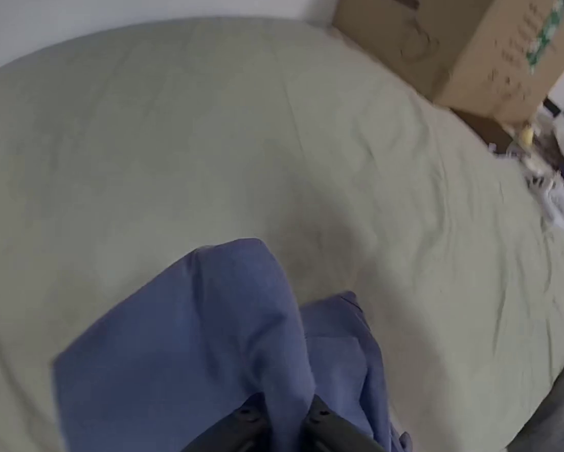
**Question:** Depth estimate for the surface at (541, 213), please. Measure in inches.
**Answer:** 18.3 in

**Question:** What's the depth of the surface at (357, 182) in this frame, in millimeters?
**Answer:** 363 mm

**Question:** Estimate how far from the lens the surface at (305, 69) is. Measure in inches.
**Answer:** 22.1 in

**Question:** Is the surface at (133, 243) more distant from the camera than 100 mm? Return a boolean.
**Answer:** true

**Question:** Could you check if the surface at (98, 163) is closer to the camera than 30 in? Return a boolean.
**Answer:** true

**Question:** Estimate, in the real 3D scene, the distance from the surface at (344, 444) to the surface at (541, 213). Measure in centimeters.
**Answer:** 68.1 cm

